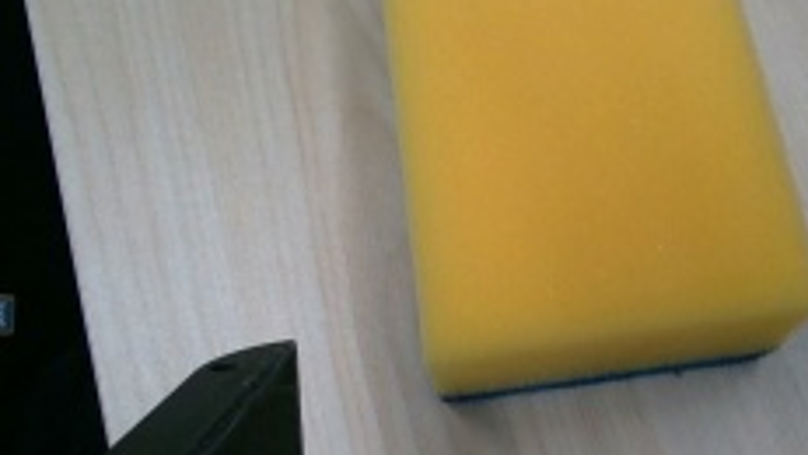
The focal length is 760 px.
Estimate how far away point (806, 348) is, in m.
0.160
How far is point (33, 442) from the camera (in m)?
0.257
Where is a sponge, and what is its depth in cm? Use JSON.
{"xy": [613, 246], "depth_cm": 13.1}
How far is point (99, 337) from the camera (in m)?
0.161
